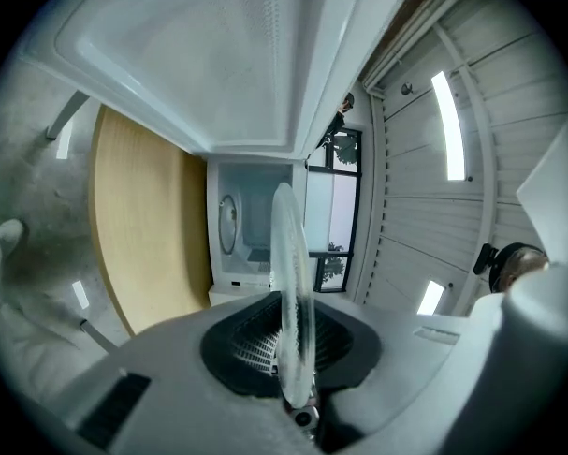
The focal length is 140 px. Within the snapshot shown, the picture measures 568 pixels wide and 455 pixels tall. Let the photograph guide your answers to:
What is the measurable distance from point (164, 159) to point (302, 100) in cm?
22.5

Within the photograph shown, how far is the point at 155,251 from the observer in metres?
0.177

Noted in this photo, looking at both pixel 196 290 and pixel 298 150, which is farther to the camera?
pixel 196 290

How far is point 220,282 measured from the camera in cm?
34.6

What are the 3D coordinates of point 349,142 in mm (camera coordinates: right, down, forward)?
(1336, -1710, 2473)

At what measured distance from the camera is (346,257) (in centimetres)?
295.9

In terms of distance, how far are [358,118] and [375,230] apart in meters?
2.194

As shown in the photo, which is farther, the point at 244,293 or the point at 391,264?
the point at 391,264

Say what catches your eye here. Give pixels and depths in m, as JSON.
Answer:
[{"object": "plate", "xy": [292, 297], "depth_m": 0.098}]

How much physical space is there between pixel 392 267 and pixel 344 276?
1156 mm

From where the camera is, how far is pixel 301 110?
125 mm

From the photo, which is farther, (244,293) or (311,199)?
(311,199)

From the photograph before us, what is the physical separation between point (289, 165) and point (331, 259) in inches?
115.88

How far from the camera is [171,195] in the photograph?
20.8 centimetres

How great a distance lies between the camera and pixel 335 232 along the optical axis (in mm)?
2849

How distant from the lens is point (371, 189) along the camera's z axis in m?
2.429

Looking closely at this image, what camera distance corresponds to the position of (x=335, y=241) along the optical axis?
288.1 centimetres

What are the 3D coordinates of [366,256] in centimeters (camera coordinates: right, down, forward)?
(162.8, 56.5, 255.9)
